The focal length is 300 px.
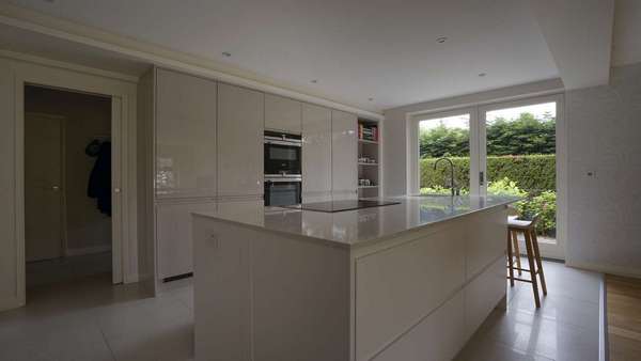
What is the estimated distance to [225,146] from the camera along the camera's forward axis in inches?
131

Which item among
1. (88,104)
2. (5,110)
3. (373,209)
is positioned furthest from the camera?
(88,104)

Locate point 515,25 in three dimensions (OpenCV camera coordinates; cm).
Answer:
(160, -127, 245)

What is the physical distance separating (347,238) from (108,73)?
3265mm

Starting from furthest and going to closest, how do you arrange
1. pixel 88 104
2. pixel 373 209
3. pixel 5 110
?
pixel 88 104
pixel 5 110
pixel 373 209

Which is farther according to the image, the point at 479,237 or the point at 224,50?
the point at 224,50

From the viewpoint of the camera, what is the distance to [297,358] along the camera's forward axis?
114cm

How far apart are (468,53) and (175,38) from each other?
2822mm

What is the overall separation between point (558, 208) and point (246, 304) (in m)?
4.41

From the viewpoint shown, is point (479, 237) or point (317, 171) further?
point (317, 171)

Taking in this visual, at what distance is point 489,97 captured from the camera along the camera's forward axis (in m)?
4.31

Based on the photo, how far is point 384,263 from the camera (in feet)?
3.72

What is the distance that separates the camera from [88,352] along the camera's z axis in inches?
75.4

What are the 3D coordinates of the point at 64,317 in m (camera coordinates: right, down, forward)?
(-2.04, 1.09, 2.38)

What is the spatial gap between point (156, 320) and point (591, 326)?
10.8 feet

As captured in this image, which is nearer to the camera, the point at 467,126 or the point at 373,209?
the point at 373,209

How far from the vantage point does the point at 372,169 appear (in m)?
5.63

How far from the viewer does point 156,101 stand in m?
2.83

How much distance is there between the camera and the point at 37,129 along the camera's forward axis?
4008mm

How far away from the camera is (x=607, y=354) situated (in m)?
1.89

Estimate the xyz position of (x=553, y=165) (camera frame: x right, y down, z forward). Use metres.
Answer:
(3.14, -0.21, 4.02)

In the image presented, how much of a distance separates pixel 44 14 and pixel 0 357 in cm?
237

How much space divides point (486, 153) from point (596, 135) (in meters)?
1.25
